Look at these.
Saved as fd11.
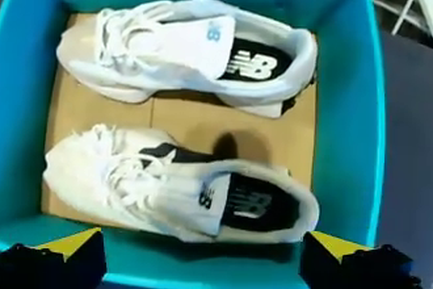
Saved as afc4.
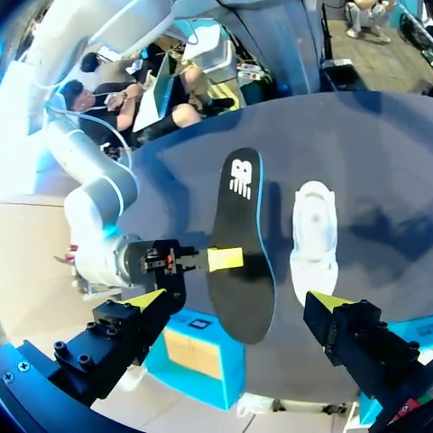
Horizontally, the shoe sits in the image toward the right.
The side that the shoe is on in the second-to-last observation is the left.
